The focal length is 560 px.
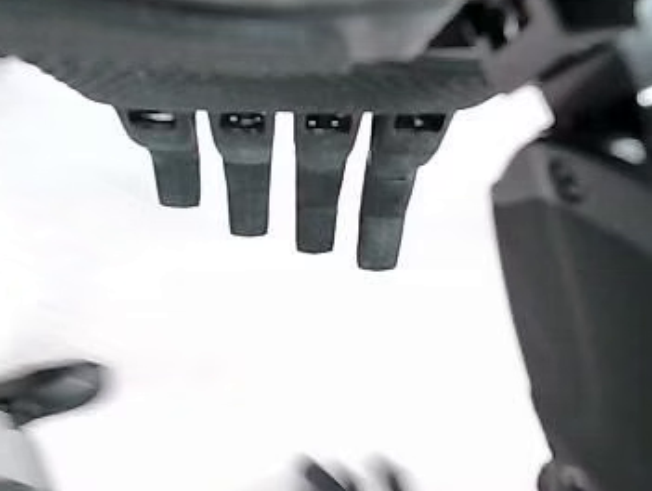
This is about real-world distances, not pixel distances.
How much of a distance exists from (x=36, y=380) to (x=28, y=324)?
2.46 inches

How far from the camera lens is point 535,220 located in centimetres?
7.6

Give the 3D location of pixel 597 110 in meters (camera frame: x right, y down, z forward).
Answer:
(0.029, -0.015, 0.067)

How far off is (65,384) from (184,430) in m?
0.178

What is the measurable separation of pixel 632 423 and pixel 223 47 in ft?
0.230

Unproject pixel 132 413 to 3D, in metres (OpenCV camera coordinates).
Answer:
(-0.241, 0.208, 0.662)

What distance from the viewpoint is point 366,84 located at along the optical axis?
0.075m

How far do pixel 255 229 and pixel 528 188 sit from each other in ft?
0.333

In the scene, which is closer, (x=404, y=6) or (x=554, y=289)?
(x=404, y=6)

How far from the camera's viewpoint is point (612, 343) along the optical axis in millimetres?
75

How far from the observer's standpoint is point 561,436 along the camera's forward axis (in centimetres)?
9.0

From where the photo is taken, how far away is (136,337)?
0.651m

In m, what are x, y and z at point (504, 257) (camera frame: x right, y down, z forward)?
(0.027, 0.002, 0.089)

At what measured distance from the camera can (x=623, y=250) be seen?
6.9 centimetres

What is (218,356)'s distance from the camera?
0.697 metres

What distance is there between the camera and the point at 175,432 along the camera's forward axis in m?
0.688

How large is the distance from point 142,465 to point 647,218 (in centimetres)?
72.2

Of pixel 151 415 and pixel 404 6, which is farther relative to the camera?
pixel 151 415

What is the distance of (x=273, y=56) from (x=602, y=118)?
3.7 cm

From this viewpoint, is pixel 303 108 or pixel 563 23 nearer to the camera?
pixel 563 23

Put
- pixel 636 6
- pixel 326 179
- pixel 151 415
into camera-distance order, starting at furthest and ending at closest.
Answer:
pixel 151 415, pixel 326 179, pixel 636 6

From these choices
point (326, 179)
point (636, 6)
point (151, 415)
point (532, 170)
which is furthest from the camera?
point (151, 415)

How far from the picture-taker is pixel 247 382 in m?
0.717
